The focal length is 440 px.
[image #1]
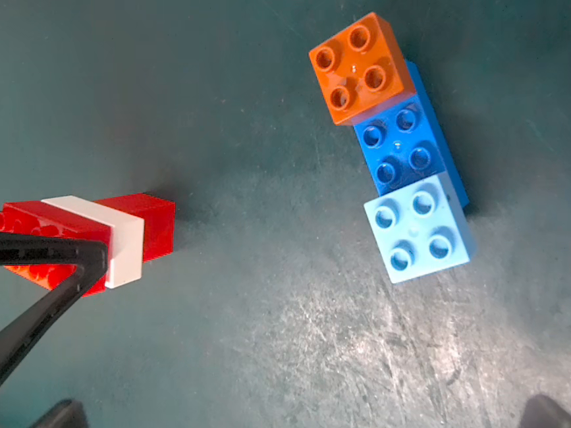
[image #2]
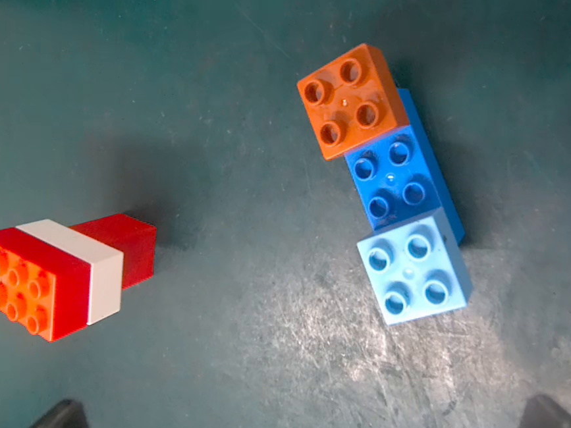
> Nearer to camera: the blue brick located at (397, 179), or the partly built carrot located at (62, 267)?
The blue brick
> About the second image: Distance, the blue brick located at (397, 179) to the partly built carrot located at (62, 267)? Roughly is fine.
Approximately 6 in
